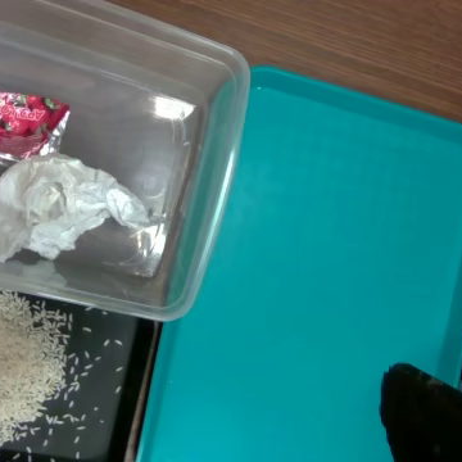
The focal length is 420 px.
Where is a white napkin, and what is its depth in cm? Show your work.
Location: (53, 199)
Edge pixels: (40, 157), (72, 247)
Size in pixels = √((72 - 40)² + (247 - 157)²) = 96 px
True size ≈ 7.8 cm
Distance from the camera = focal length · true size / size in pixels = 420 · 7.8 / 96 = 34.1 cm
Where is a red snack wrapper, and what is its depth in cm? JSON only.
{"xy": [8, 126], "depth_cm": 32.6}
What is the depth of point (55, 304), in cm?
35.8
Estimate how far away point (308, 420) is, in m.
0.400
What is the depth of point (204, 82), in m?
0.340
